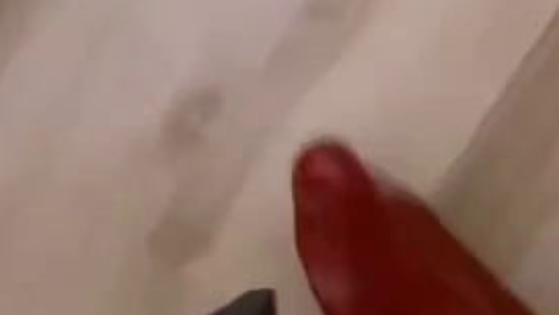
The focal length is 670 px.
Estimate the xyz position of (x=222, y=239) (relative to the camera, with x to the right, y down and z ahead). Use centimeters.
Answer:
(-1.2, 1.9, 15.3)

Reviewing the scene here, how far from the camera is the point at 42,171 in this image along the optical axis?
15.7 cm

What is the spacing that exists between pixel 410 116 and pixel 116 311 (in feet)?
0.26

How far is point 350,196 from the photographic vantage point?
12.1cm

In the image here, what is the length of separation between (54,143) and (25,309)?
3.8 centimetres

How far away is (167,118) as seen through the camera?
0.507 feet

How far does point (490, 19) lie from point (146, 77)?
0.255ft

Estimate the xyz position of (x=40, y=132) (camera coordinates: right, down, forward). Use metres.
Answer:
(-0.052, -0.005, 0.157)

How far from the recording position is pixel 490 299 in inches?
4.85

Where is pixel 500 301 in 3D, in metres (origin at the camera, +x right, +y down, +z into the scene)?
(0.043, 0.028, 0.125)

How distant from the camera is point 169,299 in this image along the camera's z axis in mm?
154

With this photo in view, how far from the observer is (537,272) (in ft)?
0.48

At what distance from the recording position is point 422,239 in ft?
0.41

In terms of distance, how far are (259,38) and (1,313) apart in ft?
0.28

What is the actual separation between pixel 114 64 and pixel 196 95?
0.02m

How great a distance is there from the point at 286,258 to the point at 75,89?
0.06 meters

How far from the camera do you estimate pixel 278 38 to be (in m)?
0.15

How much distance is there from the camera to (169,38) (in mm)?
155
